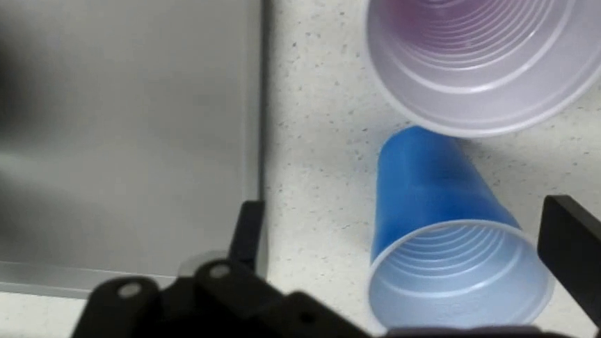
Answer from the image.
[INFO] range pixel column 473, row 46 to pixel column 255, row 159 (inches): 6.0
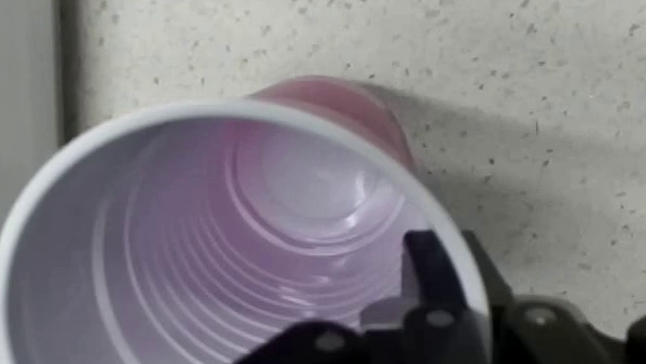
[INFO] range pixel column 631, row 160 to pixel column 627, row 184 (inches): 0.4
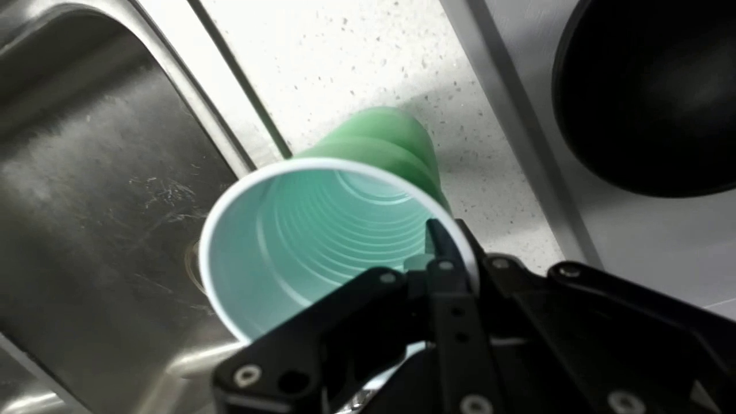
[INFO] range pixel column 114, row 164 to pixel column 134, row 276 (inches): 6.5
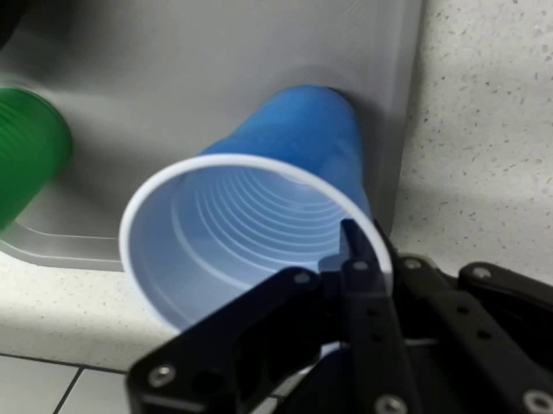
[INFO] range pixel column 408, row 274 to pixel column 67, row 204 (inches): 10.5
